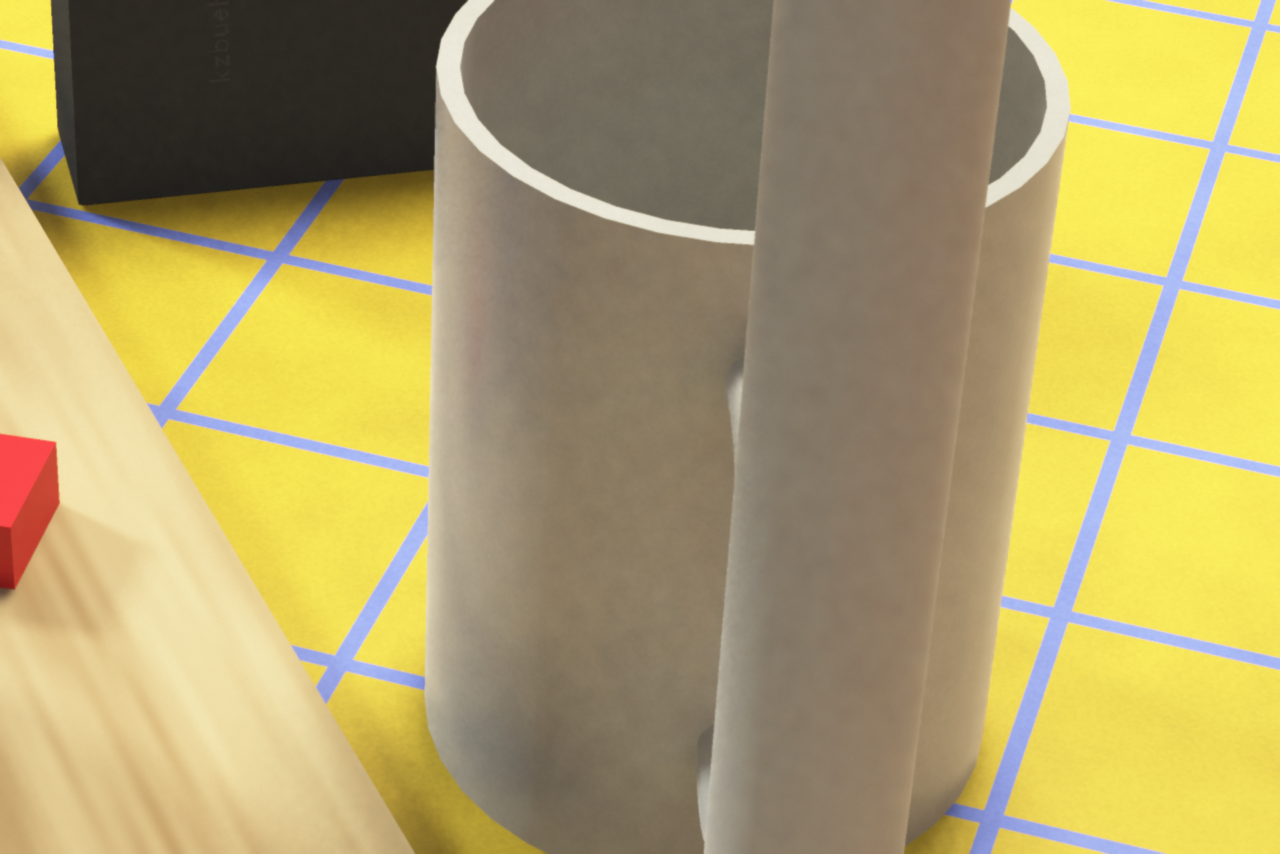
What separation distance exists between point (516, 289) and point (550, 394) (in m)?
0.014

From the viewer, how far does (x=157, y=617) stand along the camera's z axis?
0.505 m

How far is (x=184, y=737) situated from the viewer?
1.588 ft

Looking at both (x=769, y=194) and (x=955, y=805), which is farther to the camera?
(x=955, y=805)

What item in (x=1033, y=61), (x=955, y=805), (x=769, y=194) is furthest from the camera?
(x=955, y=805)

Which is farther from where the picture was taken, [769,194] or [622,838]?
[622,838]

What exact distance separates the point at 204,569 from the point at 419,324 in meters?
0.092

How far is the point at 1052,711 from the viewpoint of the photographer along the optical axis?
0.520 meters

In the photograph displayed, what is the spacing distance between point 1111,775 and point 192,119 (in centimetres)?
20.8

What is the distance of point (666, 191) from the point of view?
1.674 ft

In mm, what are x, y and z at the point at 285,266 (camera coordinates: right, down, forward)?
(-61, -28, 606)

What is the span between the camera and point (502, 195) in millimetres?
437

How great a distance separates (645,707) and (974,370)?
0.064m

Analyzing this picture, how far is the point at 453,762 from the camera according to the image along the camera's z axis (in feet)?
1.639

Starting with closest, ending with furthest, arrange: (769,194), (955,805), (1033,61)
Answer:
1. (769,194)
2. (1033,61)
3. (955,805)

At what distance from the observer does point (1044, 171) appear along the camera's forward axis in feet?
1.451

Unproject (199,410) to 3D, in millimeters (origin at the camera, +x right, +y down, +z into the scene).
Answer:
(-71, -3, 571)

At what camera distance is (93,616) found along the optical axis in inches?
19.86

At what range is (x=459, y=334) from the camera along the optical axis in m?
0.458

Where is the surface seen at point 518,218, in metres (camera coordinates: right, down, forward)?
(-0.015, -0.026, 0.436)

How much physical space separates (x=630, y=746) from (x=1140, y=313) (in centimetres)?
17.4

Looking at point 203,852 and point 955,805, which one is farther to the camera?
point 955,805

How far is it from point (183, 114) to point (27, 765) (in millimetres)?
168
